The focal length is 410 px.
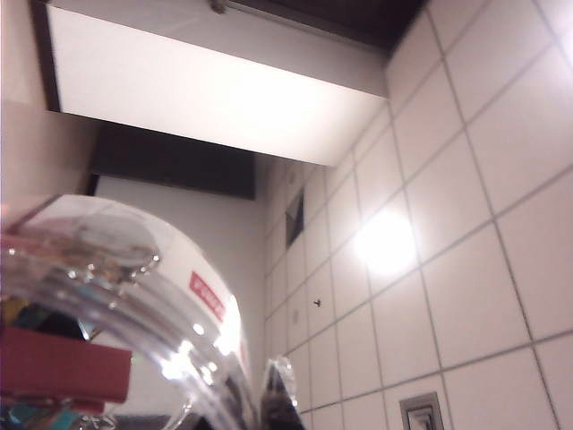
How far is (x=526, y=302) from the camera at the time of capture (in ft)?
5.722

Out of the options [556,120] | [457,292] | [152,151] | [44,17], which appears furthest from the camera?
[152,151]

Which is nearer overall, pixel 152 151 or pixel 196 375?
pixel 196 375

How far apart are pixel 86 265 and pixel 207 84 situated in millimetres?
3071

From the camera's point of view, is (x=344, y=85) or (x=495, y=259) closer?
(x=495, y=259)

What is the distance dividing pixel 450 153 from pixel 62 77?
2.654m

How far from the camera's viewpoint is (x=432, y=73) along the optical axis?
8.535 ft

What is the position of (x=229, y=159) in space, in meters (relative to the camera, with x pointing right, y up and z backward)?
(-0.881, 0.777, -5.774)

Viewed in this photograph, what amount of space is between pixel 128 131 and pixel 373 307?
13.509 feet

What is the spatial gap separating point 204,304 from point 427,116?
8.905ft

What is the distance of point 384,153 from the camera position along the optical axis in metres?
2.993

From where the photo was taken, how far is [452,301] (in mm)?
2147

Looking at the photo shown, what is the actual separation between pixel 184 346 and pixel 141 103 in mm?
3316

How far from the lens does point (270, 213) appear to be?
17.857 ft

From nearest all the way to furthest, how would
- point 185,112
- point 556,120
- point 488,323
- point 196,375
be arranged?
point 196,375
point 556,120
point 488,323
point 185,112

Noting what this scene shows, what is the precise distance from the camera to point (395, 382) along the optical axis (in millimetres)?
2489

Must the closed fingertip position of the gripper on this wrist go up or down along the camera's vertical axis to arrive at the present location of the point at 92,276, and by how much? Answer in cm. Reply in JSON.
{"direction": "up", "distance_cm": 2.5}

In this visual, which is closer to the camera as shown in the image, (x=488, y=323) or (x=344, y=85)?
(x=488, y=323)

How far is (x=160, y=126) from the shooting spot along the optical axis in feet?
10.784

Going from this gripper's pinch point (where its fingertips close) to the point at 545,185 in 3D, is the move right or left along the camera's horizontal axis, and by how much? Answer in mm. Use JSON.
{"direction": "right", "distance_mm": 1092}

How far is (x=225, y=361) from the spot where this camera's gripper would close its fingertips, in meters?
0.010

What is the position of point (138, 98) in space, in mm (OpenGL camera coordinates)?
(-1142, 854, -3046)

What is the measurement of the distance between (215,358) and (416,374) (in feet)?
8.256

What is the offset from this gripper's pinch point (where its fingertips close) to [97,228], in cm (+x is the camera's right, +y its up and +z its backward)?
(-3.7, 3.4, -0.1)

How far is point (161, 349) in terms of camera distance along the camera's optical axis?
8.1 centimetres

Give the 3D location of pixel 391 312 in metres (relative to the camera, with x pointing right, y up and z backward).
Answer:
(0.644, -0.634, -2.627)

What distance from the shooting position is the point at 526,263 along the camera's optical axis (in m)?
1.771
